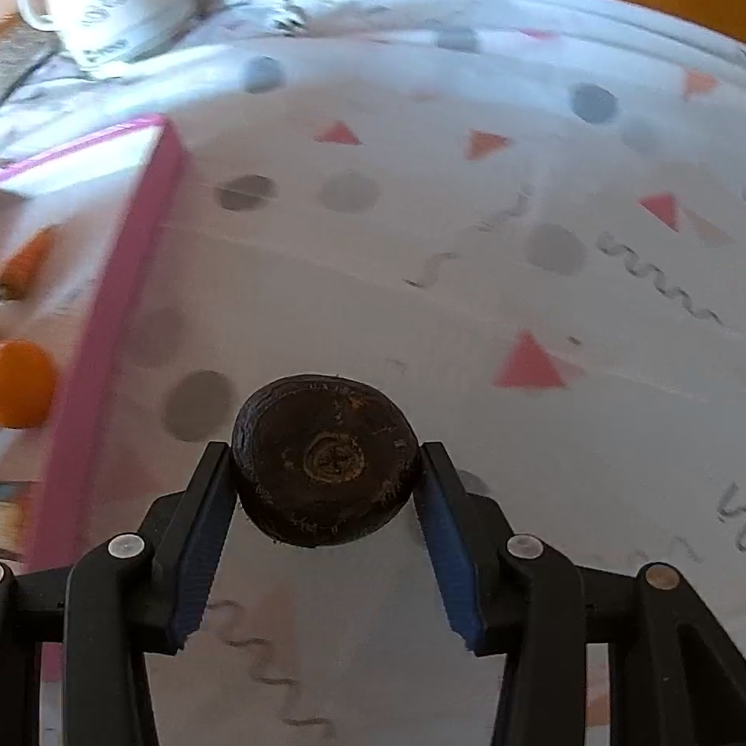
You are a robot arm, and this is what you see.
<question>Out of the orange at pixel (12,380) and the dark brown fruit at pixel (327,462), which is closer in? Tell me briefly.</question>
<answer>Going with the dark brown fruit.</answer>
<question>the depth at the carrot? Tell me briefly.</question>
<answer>Roughly 237 mm from the viewpoint.</answer>
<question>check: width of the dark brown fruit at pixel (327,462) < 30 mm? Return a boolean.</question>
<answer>False</answer>
